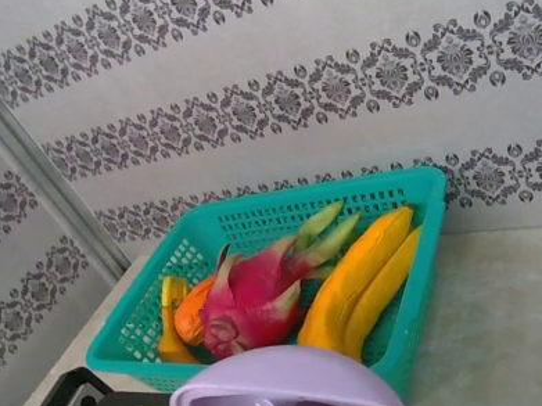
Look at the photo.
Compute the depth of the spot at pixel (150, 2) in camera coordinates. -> I'd estimate 58.9 cm.
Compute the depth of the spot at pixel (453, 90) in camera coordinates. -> I'd estimate 51.5 cm.
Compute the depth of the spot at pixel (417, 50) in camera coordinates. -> I'd estimate 50.6 cm.
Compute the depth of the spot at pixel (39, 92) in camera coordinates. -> I'd estimate 75.3 cm.
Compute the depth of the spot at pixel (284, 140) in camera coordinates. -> I'd estimate 63.6 cm.
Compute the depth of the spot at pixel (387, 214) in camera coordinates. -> I'd estimate 59.3 cm.
